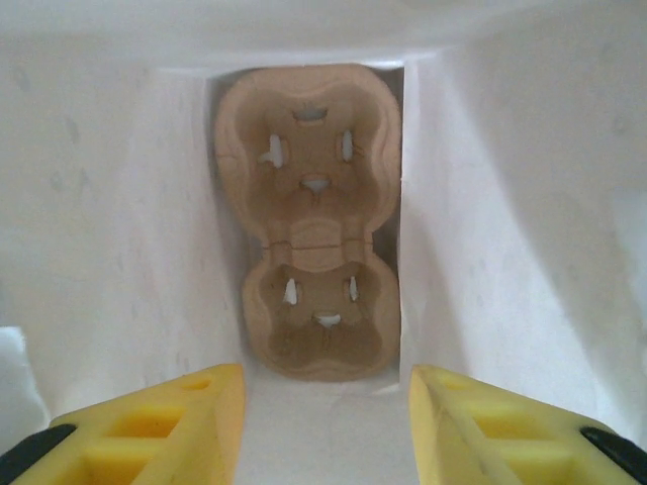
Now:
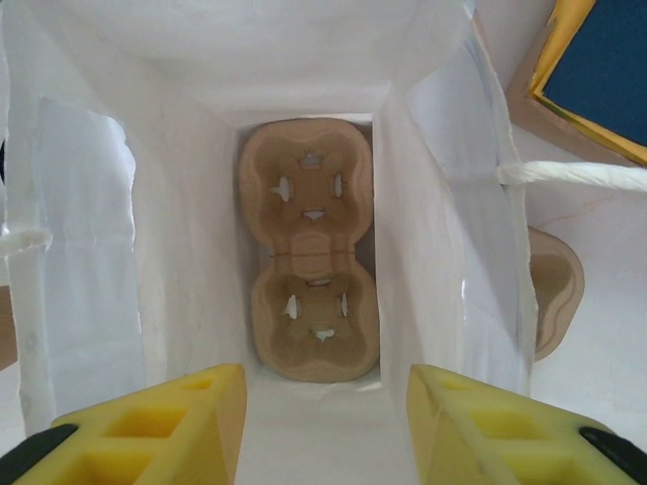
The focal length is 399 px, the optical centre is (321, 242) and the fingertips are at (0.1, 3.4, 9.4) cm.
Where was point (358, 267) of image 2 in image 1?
[376, 259]
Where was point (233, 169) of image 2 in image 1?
[205, 133]
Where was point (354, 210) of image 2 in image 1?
[372, 190]
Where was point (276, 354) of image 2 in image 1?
[276, 354]
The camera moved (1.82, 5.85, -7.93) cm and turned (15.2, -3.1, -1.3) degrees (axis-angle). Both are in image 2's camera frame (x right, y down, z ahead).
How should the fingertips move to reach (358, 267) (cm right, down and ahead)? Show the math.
Same point in image 1: (376, 259)
Lens distortion: small
Without the rotation = (376, 259) rotated by (-15.2, 3.1, 1.3) degrees = (400, 371)
Disparity in y = 371 - 267 = 104 px
Pixels from centre = 371 - 242 = 129 px
Depth = (focal length * move down - pixels from centre * move ahead) / disparity = (399 * 5.85 - 129 * (-7.93)) / 104 = (2334.15 - (-1022.97)) / 104 = 3357.12 / 104 = 32.3 cm
Right of the camera = (x - centre x) * depth / focal length = (358 - 321) * 32.3 / 399 = 3.0 cm
Down from the camera = (y - centre y) * depth / focal length = (267 - 242) * 32.3 / 399 = 2.0 cm
From the fingertips = (right, down, depth) - fingertips = (3.0, 2.0, 32.3) - (0.1, 3.4, 9.4) = (2.9, -1.4, 22.9) cm
Would closing now pinch that exact spot? no
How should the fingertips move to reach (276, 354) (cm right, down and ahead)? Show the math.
Same point in image 1: (276, 354)
Lens distortion: small
Without the rotation = (276, 354) rotated by (-15.2, 3.1, 1.3) degrees = (290, 479)
Disparity in y = 479 - 354 = 125 px
Pixels from centre = 479 - 242 = 237 px
Depth = (focal length * move down - pixels from centre * move ahead) / disparity = (399 * 5.85 - 237 * (-7.93)) / 125 = (2334.15 - (-1879.41)) / 125 = 4213.56 / 125 = 33.7 cm
Right of the camera = (x - centre x) * depth / focal length = (276 - 321) * 33.7 / 399 = -3.8 cm
Down from the camera = (y - centre y) * depth / focal length = (354 - 242) * 33.7 / 399 = 9.5 cm
From the fingertips = (right, down, depth) - fingertips = (-3.8, 9.5, 33.7) - (0.1, 3.4, 9.4) = (-3.9, 6.1, 24.3) cm
Would closing now pinch that exact spot? no
